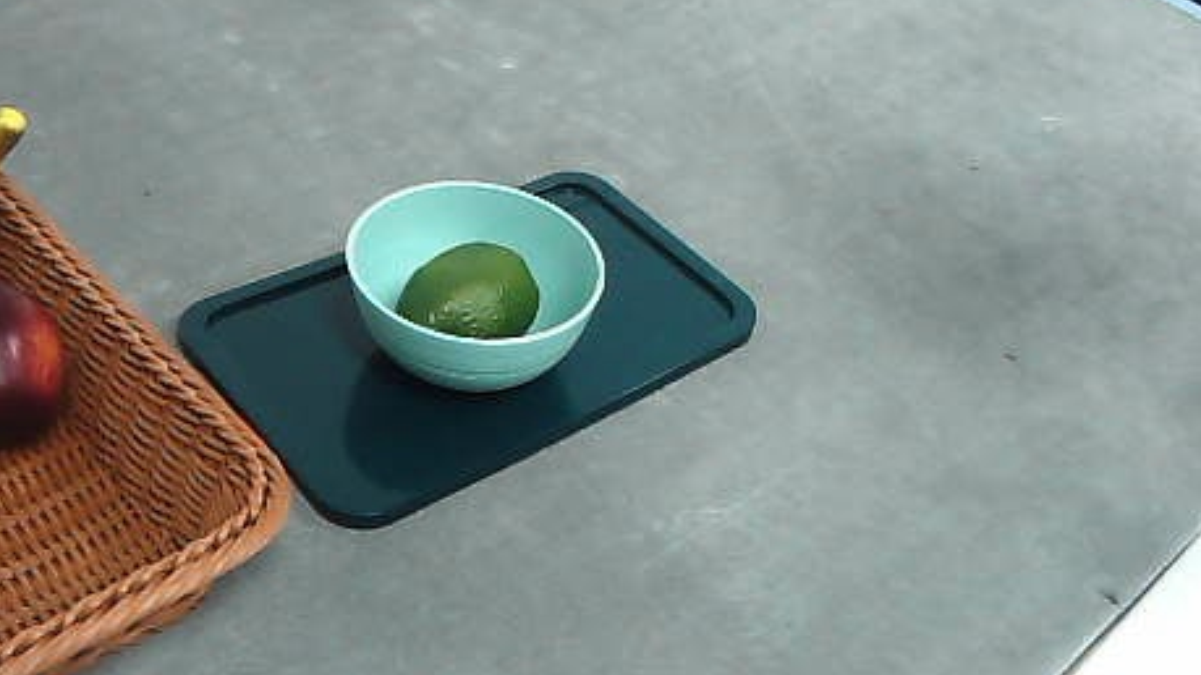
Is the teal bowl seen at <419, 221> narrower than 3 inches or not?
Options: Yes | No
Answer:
No
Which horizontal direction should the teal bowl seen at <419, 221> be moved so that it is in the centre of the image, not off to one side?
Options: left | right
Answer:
right
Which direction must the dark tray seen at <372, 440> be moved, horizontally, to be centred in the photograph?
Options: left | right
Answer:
right
